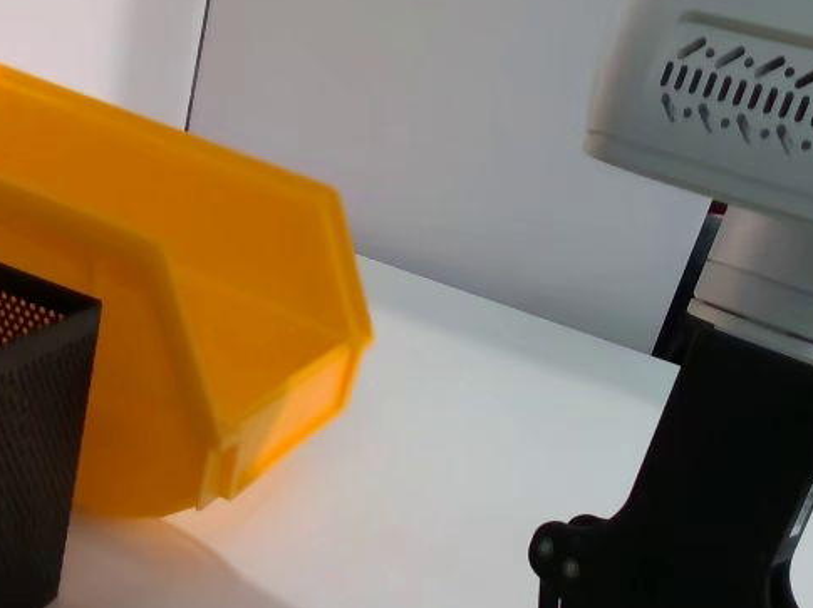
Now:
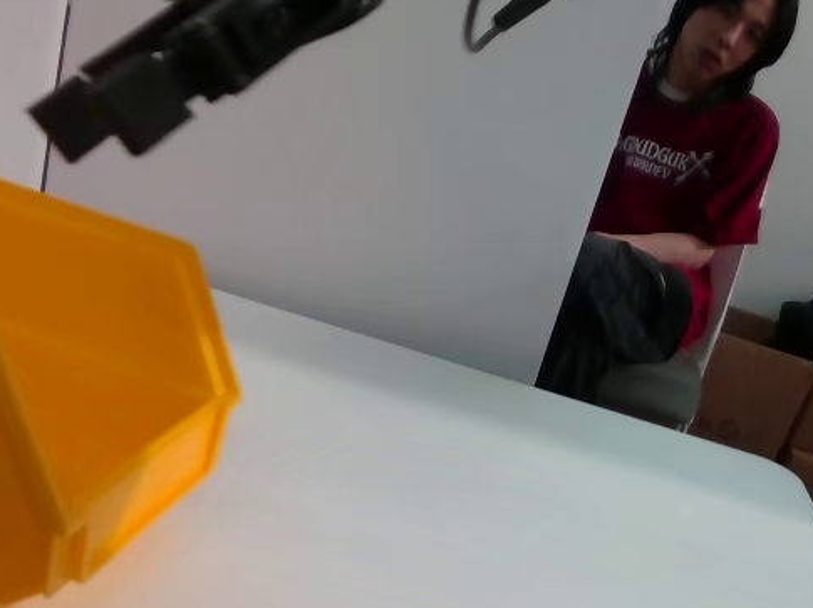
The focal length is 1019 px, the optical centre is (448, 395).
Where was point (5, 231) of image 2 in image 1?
[161, 174]
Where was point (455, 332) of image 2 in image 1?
[573, 299]
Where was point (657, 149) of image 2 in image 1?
hidden
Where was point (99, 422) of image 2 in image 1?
[241, 360]
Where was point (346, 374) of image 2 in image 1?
[466, 334]
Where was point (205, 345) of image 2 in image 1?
[343, 288]
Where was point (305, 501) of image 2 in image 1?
[430, 448]
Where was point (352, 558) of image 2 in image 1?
[476, 502]
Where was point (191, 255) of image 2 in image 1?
[334, 199]
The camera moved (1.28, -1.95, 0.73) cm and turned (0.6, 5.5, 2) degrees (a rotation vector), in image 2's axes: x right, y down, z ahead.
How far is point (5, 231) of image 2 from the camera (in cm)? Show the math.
In image 1: (161, 174)
Lens distortion: small
With the camera's turn undone = (161, 174) rotated by (-0.6, -5.5, -2) degrees = (45, 190)
Parallax in y = 190 - 231 = -41 px
Pixels from centre = 190 - 395 = -205 px
Depth = (focal length * move down - pixels from centre * move ahead) / parallax = (1019 * (-1.95) - (-205) * 0.73) / (-41) = (-1987.05 - (-149.65)) / (-41) = -1837.4 / (-41) = 44.8 cm
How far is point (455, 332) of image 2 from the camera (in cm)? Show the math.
In image 1: (573, 299)
Lens distortion: small
With the camera's turn undone = (573, 299) rotated by (-0.6, -5.5, -2) degrees = (471, 308)
Parallax in y = 308 - 332 = -24 px
Pixels from centre = 308 - 395 = -87 px
Depth = (focal length * move down - pixels from centre * move ahead) / parallax = (1019 * (-1.95) - (-87) * 0.73) / (-24) = (-1987.05 - (-63.51)) / (-24) = -1923.54 / (-24) = 80.1 cm
